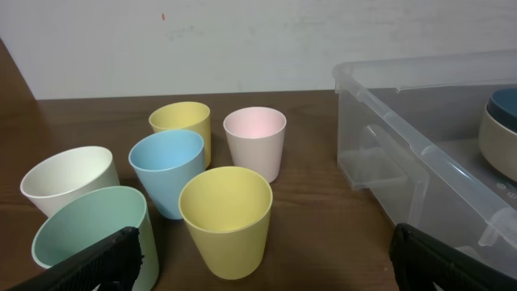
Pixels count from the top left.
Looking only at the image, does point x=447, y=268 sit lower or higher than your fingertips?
In the image, point x=447, y=268 appears lower than the fingertips.

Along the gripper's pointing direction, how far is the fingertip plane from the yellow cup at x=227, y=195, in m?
Looks like 0.135 m.

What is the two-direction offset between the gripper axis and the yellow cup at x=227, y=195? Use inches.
Shift 1.2 in left and 3.2 in down.

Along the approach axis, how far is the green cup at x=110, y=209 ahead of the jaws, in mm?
Close to 113 mm.

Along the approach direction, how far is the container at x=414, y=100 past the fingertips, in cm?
27.3 cm more.

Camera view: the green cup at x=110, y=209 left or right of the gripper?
For the green cup at x=110, y=209, it's left.

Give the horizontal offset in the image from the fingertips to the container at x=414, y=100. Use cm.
About 20.8 cm right, I think.

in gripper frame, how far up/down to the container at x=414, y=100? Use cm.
Move the gripper 2.7 cm down.

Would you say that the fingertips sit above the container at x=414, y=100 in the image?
No.

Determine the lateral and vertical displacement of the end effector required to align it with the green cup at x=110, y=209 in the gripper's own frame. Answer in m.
You'd move 0.133 m left and 0.081 m down.

